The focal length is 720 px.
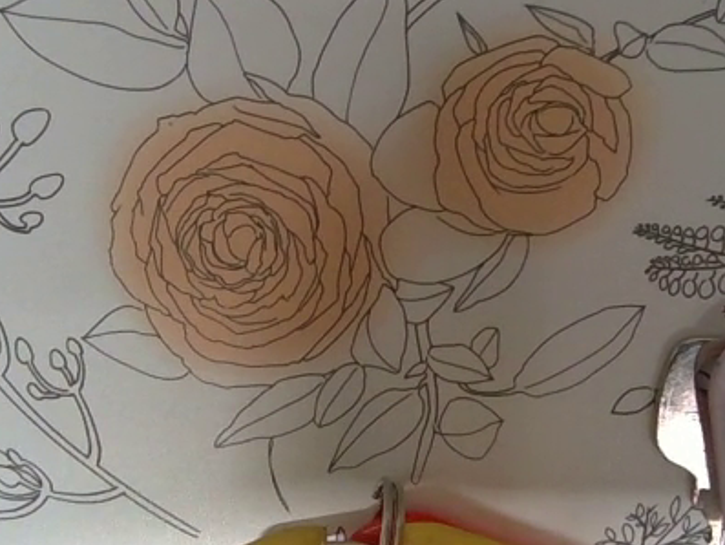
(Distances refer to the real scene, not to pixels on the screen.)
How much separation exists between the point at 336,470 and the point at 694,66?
7.4cm

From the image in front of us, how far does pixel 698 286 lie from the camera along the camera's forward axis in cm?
9.8

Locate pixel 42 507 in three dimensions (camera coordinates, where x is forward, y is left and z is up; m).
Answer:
(0.110, 0.050, -0.037)

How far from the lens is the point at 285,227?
0.100 m

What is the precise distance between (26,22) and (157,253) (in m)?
0.036

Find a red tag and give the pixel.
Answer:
(450, 516)

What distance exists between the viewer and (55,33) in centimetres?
9.6

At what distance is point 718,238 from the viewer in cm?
9.6

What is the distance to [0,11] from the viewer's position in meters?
0.096

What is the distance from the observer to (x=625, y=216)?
3.80 inches

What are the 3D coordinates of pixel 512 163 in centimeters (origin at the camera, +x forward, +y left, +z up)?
(9.6, -2.0, 1.5)

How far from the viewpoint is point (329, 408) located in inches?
4.10

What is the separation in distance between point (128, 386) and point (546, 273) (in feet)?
0.206

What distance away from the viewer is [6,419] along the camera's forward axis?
10.7cm

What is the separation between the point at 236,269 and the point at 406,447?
0.117 ft
